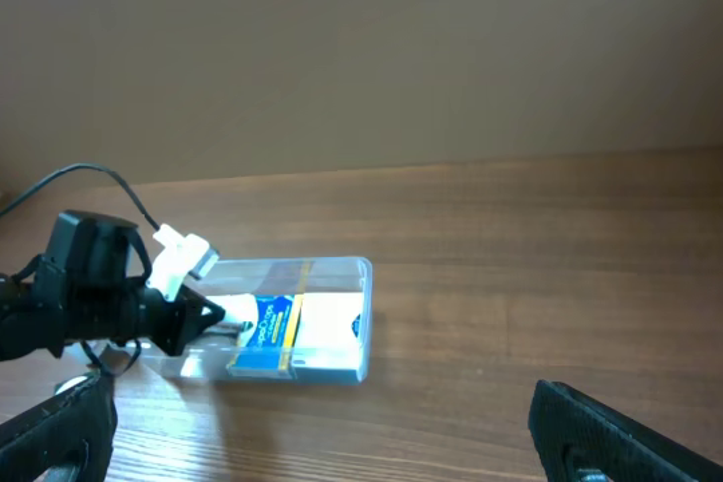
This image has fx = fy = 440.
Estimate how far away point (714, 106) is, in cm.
63.3
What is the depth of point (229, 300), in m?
0.583
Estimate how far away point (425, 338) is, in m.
0.550
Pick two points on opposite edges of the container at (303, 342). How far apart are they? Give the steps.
Actual span ≈ 15.8 cm
Opposite edges: (257, 260), (257, 378)
Span in pixels = 378 - 260 = 118 px
